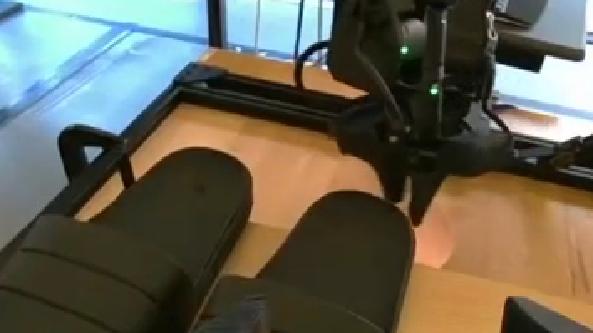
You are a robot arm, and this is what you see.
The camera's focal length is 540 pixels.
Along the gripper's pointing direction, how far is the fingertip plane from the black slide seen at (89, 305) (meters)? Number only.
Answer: 0.123
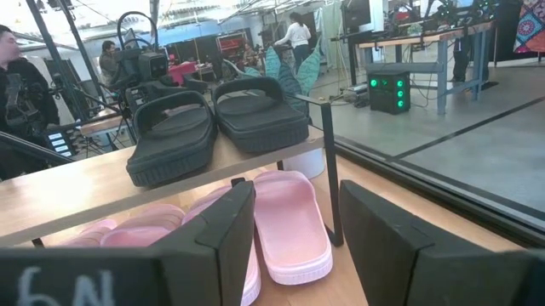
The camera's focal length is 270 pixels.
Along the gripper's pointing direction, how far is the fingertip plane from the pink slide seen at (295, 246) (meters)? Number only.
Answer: 0.161
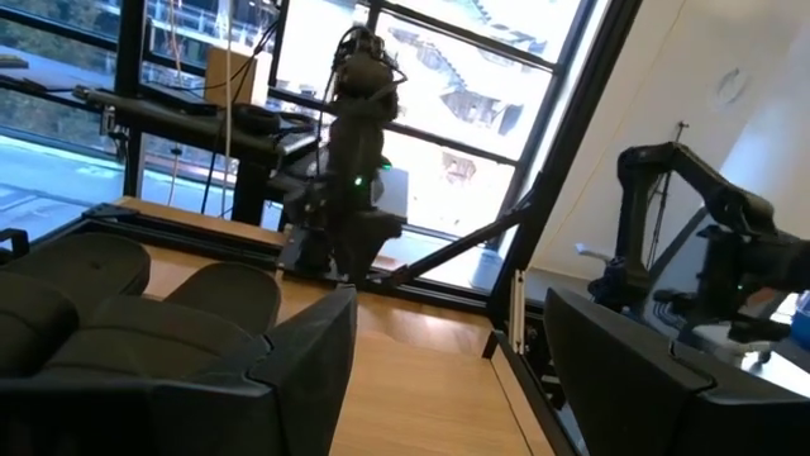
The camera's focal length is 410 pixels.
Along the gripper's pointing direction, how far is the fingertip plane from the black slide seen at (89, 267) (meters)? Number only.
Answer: 0.171
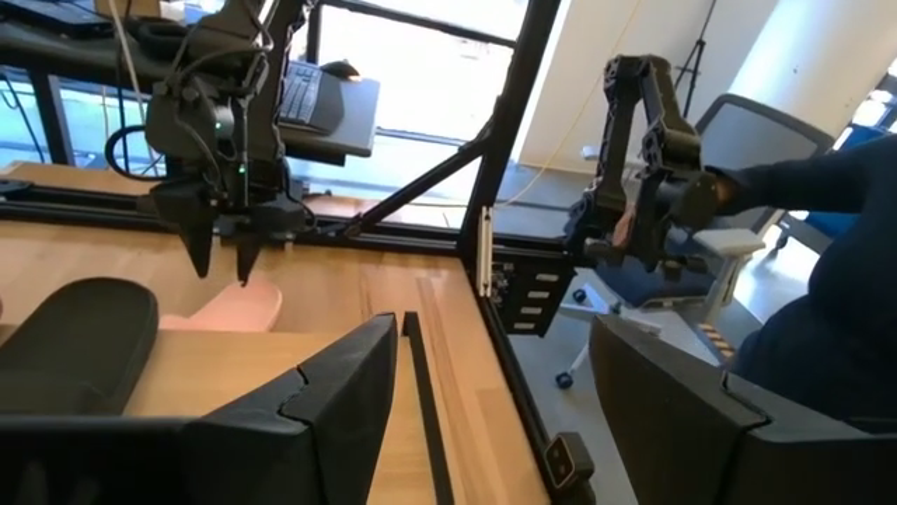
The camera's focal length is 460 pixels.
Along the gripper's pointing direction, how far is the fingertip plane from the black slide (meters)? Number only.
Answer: 0.152
